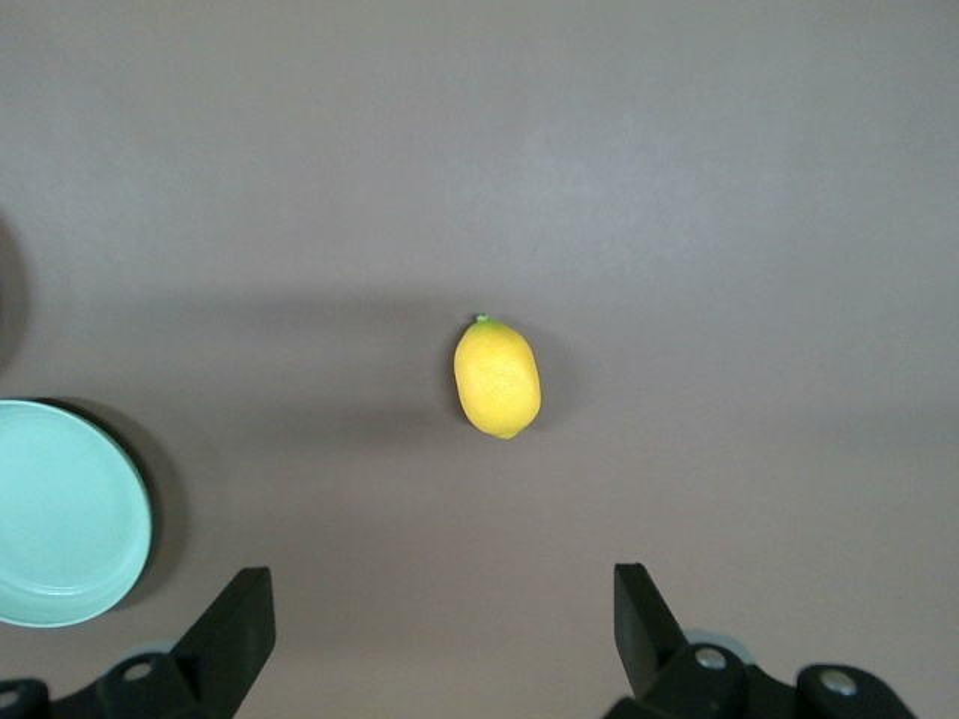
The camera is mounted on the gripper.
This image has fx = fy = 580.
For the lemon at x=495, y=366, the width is fifty-eight millimetres.
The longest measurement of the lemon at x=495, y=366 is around ninety-three millimetres.
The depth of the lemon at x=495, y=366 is four hundred thirteen millimetres.
